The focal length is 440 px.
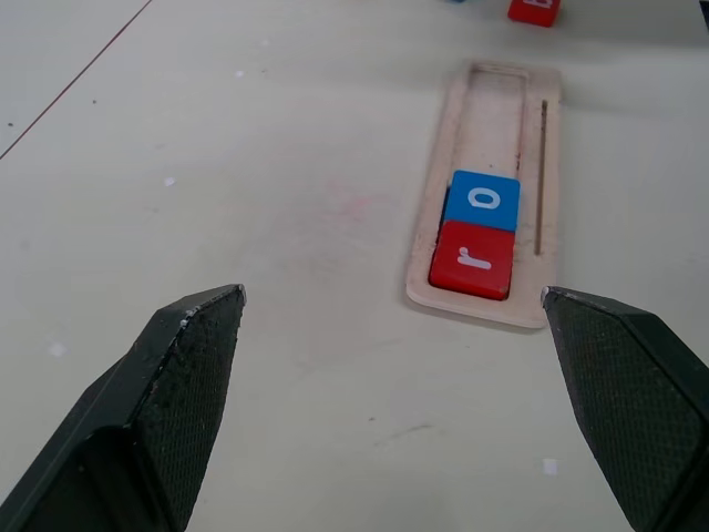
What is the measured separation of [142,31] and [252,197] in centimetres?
16.7

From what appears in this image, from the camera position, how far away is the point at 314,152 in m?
0.219

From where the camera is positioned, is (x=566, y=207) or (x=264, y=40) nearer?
(x=566, y=207)

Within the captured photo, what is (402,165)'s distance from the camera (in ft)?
0.703

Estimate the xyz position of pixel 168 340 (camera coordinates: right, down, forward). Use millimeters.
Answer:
(-29, 12, 69)

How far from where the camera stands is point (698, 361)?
2.56 inches

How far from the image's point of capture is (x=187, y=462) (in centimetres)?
7.0

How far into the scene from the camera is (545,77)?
9.78 inches

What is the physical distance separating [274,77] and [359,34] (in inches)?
2.61

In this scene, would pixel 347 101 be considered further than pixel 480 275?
Yes

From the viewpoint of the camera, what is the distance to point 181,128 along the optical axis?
0.229m

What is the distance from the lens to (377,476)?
140 millimetres

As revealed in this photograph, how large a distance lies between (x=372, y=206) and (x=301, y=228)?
3.4cm

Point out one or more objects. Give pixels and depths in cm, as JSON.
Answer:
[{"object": "tray", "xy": [487, 111], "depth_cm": 23.3}]

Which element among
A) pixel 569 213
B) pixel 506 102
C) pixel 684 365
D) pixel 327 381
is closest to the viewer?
pixel 684 365

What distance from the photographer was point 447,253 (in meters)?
0.181

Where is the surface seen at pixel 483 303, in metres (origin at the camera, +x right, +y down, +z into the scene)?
(0.052, 0.014, 0.172)

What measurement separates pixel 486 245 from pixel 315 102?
0.411 feet
